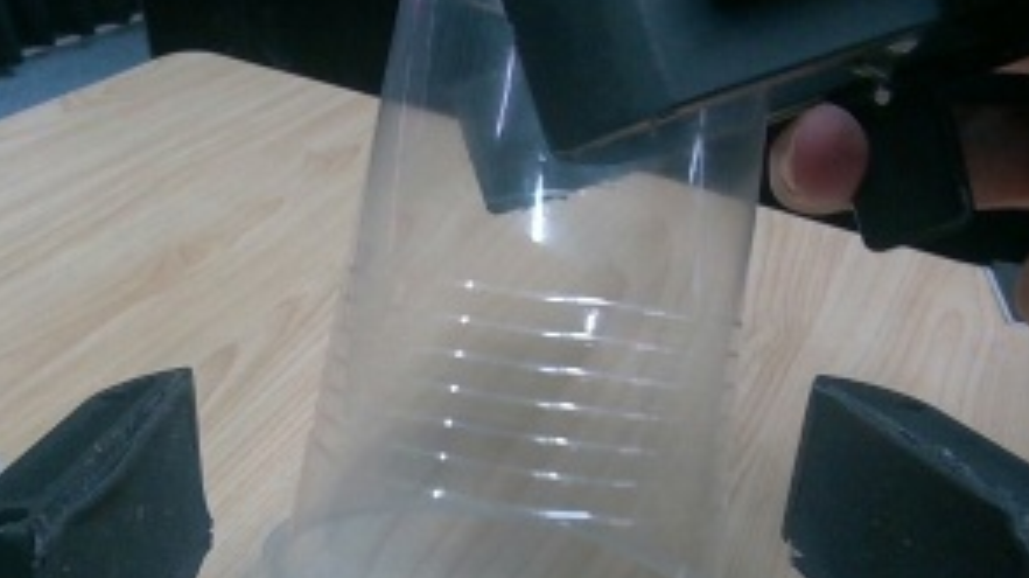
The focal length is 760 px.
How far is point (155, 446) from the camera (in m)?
0.087
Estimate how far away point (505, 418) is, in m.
0.088
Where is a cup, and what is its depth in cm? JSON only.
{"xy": [572, 289], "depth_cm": 8.6}
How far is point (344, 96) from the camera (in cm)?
46.2
